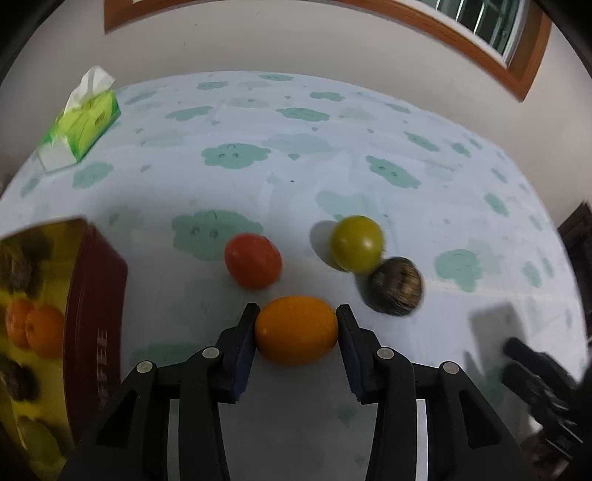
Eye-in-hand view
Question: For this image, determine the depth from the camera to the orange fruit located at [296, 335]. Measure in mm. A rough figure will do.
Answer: About 91 mm from the camera.

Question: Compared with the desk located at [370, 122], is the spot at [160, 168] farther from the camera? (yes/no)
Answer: no

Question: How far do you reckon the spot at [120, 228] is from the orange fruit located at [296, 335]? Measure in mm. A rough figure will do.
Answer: Roughly 159 mm.

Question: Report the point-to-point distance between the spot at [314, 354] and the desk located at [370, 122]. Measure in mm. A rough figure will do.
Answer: Around 317 mm.

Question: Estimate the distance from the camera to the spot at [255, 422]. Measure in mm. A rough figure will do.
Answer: Somewhere near 95 mm.

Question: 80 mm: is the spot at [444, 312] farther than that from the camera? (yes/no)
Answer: yes

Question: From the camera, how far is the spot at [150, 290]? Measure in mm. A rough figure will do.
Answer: It's about 123 mm away.

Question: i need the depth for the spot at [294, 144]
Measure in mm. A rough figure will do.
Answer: Its depth is about 220 mm.

